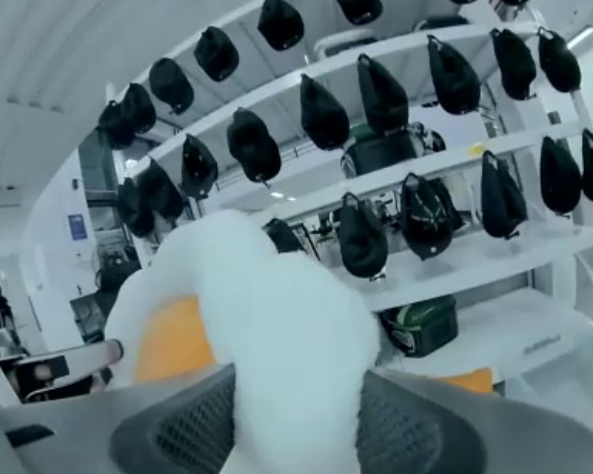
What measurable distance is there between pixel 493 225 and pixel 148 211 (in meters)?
1.258

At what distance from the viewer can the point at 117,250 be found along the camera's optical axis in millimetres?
3598

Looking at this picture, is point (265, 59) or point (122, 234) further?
point (122, 234)

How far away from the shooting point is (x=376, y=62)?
0.614 metres

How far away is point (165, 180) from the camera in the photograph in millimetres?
821

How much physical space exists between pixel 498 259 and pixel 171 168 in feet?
4.546

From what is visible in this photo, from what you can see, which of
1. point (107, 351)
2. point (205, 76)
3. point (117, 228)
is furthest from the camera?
point (117, 228)

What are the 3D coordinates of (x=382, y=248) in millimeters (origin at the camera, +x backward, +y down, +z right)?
(-646, 32, 248)

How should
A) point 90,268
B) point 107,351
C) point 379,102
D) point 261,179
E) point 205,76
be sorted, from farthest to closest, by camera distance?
point 90,268
point 205,76
point 261,179
point 379,102
point 107,351

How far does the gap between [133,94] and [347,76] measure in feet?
2.861

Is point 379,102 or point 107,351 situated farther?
point 379,102

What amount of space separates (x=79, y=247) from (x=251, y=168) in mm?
4125

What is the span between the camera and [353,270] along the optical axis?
680mm

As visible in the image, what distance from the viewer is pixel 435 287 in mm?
684

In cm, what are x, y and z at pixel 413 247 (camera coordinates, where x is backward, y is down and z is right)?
(-64.9, 2.7, 34.8)

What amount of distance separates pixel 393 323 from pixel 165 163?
1.315m

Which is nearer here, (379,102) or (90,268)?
(379,102)

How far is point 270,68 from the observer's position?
3.830 ft

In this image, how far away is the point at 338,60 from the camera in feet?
2.188

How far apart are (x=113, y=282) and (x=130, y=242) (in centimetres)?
313.2

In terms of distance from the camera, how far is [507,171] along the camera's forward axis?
0.564 meters

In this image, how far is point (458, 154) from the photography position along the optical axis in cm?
62.0

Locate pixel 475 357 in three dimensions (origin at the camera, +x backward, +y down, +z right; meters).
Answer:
(-0.773, 0.505, 0.767)
